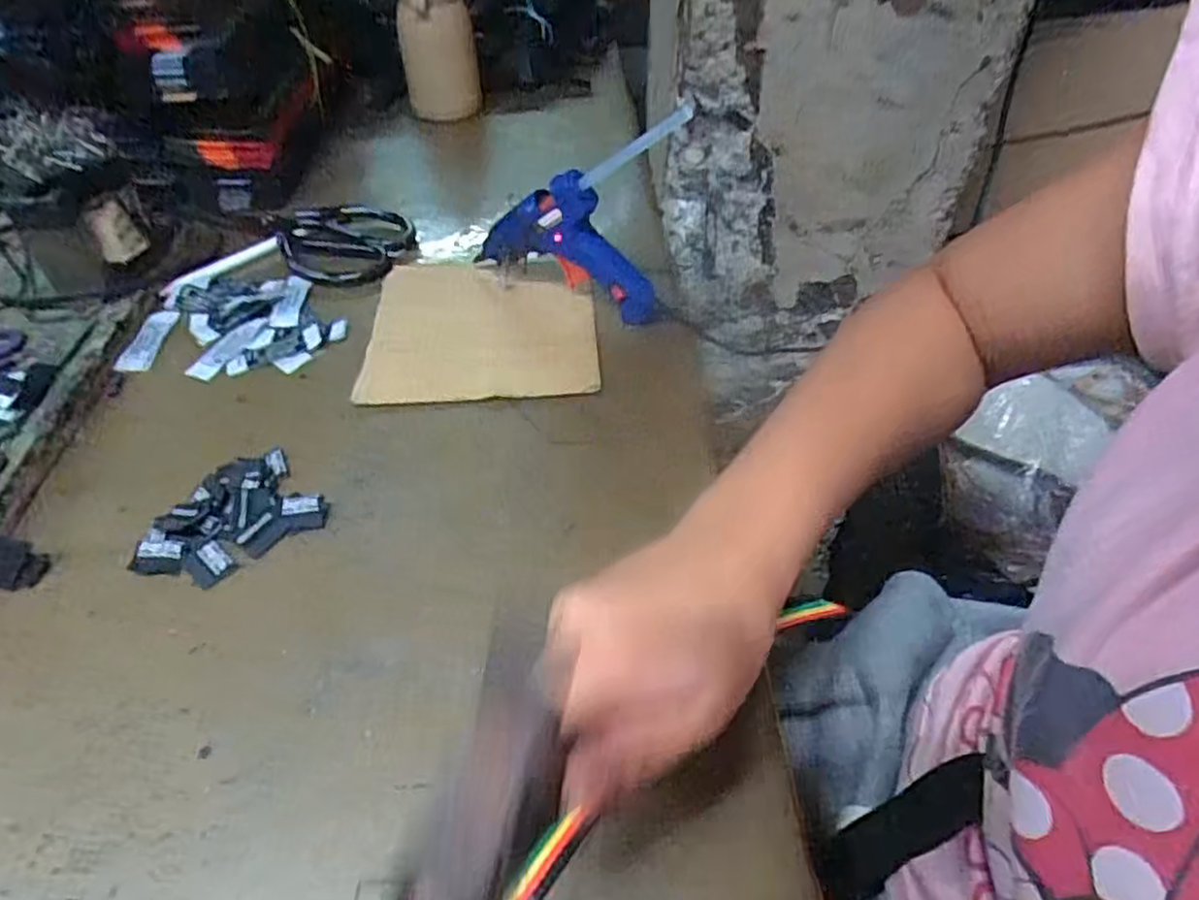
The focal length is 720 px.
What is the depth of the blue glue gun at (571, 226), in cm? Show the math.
Edges: (692, 100), (610, 298)
Real size: about 14.1 cm
Size in pixels = sqrt((692 - 610)^2 + (298 - 100)^2) = 214 px
Depth = focal length * real size / size in pixels = 720 * 14.1 / 214 = 47.4 cm
